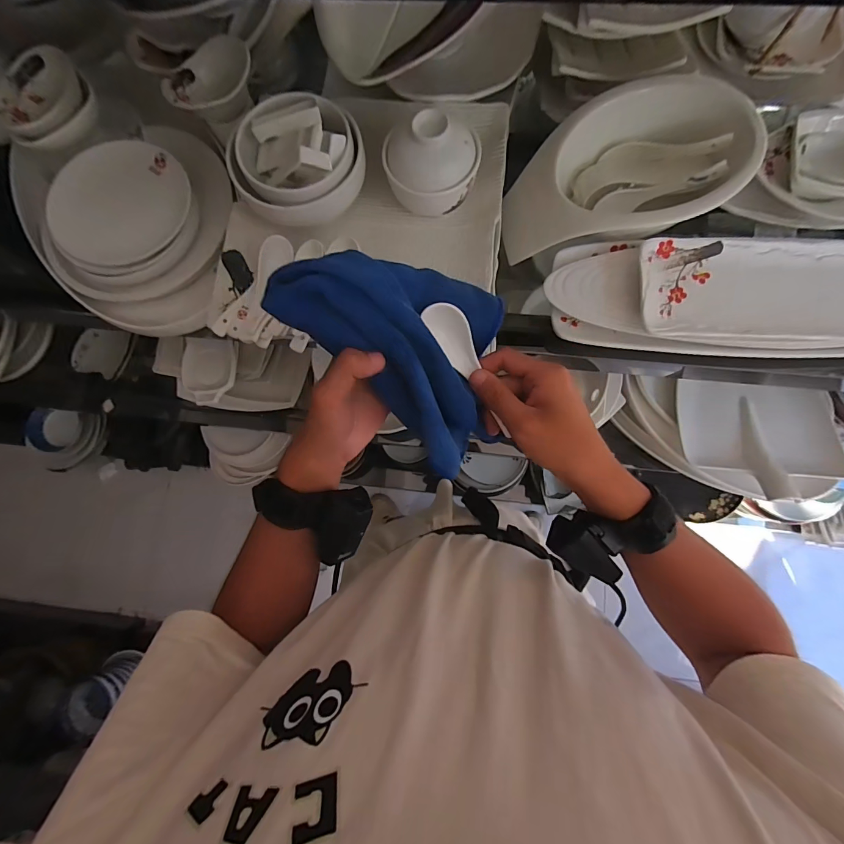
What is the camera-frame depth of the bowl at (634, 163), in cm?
46.2
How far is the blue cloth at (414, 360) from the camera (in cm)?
29.6
